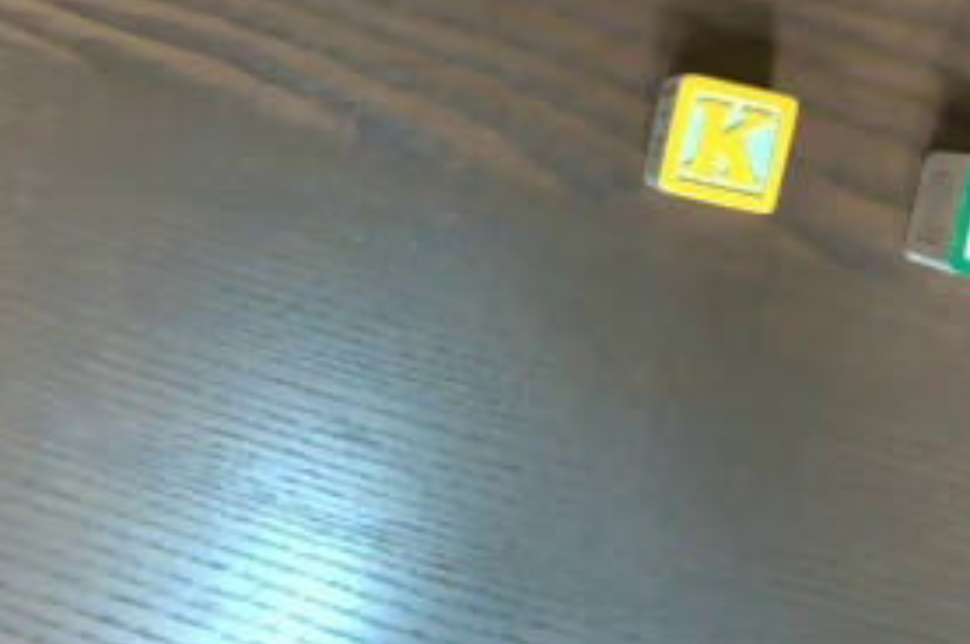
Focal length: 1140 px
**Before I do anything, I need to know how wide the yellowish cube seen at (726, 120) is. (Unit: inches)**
1.3 inches.

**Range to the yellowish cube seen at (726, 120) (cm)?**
28.5 centimeters.

